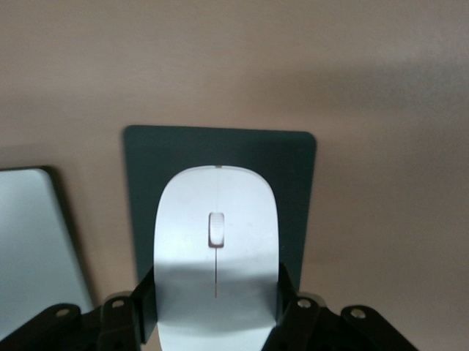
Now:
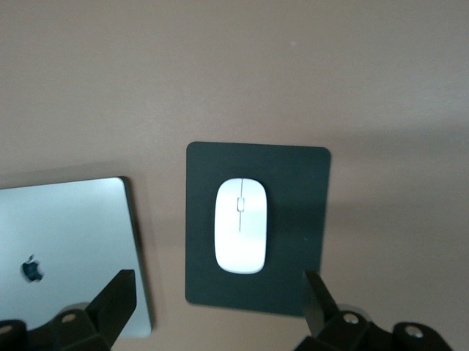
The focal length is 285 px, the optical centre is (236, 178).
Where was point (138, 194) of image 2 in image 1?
[74, 189]
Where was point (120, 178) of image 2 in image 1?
[43, 169]
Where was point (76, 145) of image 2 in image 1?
out of view
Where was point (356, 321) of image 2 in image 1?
on the gripper
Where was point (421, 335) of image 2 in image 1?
on the gripper
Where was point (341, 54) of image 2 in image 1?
out of view
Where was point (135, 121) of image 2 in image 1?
[60, 90]
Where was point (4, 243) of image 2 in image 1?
out of view
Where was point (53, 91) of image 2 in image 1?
out of view
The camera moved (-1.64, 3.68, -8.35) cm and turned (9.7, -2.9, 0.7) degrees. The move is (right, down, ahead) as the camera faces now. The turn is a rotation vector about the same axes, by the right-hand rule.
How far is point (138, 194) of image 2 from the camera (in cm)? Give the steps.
Match in image 1: (74, 189)
Lens distortion: small
Corrected for the turn = (74, 189) rotated by (-9.7, 2.9, -0.7) degrees = (90, 239)
Disparity in x = 90 - 138 = -48 px
Pixels from centre = 90 - 236 = -146 px
Depth = (focal length * move right - pixels from centre * move ahead) / disparity = (285 * (-1.64) - (-146) * (-8.35)) / (-48) = (-467.4 - 1219.1) / (-48) = -1686.5 / (-48) = 35.1 cm
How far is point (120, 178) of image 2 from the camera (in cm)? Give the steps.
Match in image 1: (43, 169)
Lens distortion: small
Corrected for the turn = (43, 169) rotated by (-9.7, 2.9, -0.7) degrees = (62, 219)
Disparity in x = 62 - 120 = -58 px
Pixels from centre = 62 - 236 = -174 px
Depth = (focal length * move right - pixels from centre * move ahead) / disparity = (285 * (-1.64) - (-174) * (-8.35)) / (-58) = (-467.4 - 1452.9) / (-58) = -1920.3 / (-58) = 33.1 cm
